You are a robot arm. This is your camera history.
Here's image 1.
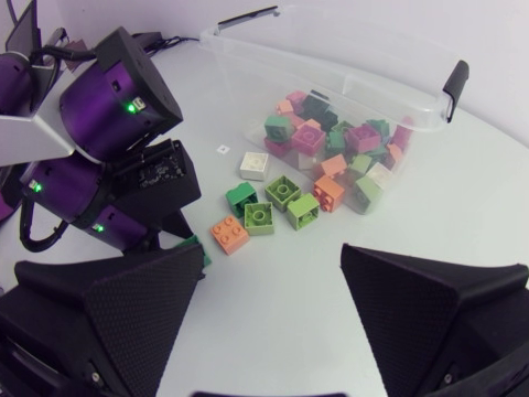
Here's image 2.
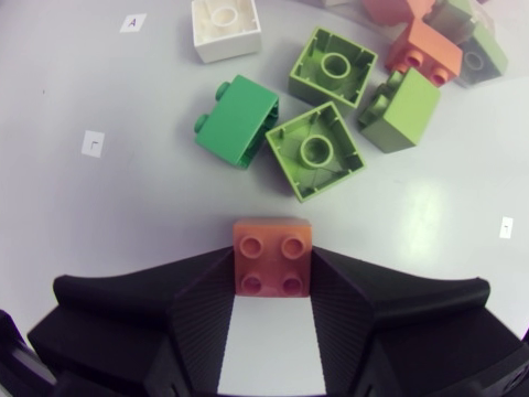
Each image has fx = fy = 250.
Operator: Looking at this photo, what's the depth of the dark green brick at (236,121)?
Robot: Around 8.9 cm
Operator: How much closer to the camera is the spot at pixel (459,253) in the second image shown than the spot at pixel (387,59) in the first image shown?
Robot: 14.9 cm
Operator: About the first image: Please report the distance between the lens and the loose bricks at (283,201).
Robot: Around 28.7 cm
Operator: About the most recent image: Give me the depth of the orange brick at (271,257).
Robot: Around 9.4 cm
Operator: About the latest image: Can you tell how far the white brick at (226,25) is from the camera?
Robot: Around 9.7 cm
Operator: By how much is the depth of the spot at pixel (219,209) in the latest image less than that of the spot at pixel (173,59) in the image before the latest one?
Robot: 53.5 cm
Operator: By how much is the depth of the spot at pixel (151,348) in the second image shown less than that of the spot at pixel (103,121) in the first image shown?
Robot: 9.1 cm
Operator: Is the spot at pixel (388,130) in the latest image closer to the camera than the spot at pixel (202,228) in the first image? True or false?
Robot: True
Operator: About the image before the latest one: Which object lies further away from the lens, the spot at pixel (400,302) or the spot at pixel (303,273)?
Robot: The spot at pixel (303,273)
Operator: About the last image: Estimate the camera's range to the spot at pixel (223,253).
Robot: Around 8.8 cm
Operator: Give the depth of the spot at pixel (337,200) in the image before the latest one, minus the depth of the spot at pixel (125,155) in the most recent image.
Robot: 15.6 cm
